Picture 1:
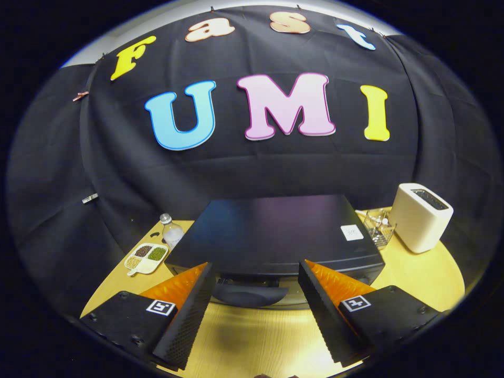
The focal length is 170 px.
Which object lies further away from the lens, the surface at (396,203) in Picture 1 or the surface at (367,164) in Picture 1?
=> The surface at (367,164) in Picture 1.
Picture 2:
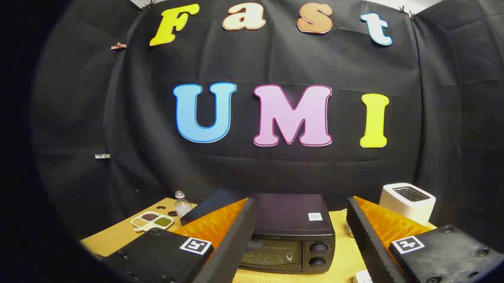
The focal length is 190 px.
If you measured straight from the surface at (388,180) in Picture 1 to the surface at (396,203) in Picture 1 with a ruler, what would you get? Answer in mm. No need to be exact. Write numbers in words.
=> Four hundred three millimetres.
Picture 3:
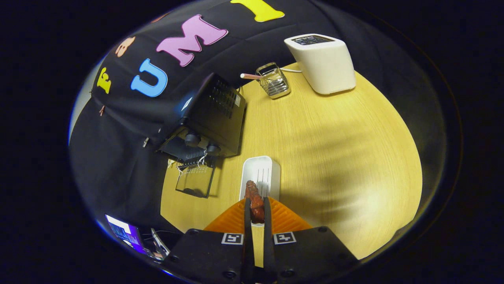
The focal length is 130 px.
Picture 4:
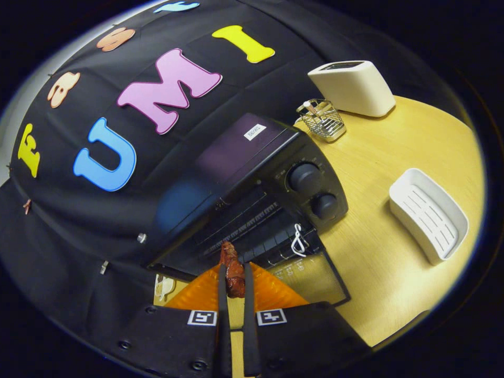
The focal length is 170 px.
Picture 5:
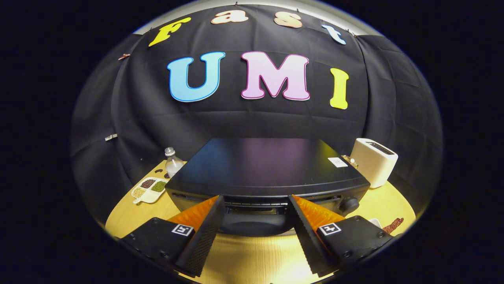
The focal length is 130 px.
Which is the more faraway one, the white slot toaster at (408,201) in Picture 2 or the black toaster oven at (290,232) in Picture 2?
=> The white slot toaster.
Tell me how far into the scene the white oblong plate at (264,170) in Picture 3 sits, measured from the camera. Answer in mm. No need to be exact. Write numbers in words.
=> Two hundred seventy-eight millimetres.
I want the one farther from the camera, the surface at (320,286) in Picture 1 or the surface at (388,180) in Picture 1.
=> The surface at (388,180) in Picture 1.
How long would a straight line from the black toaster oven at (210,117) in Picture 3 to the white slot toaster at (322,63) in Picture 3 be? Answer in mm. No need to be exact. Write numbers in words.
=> Two hundred eighty-nine millimetres.
